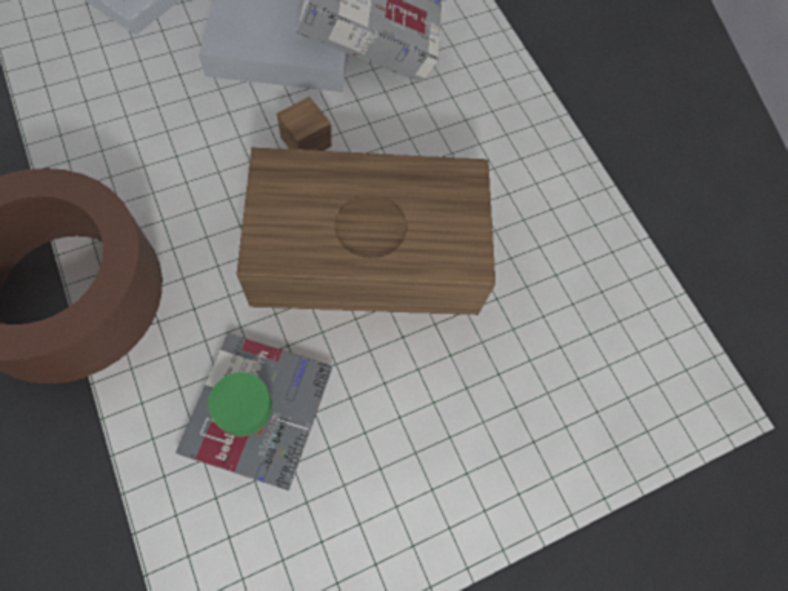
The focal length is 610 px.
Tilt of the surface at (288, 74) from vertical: 0°
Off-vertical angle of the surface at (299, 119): 90°
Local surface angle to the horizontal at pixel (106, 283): 0°
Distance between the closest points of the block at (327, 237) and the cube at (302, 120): 2.3 centimetres
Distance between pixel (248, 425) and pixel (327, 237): 11.0 centimetres
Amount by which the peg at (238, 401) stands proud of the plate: 1.6 centimetres
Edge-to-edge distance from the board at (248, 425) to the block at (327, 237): 2.1 centimetres
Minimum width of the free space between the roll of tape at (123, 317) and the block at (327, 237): 5.4 centimetres
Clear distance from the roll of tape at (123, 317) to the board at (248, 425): 4.7 centimetres
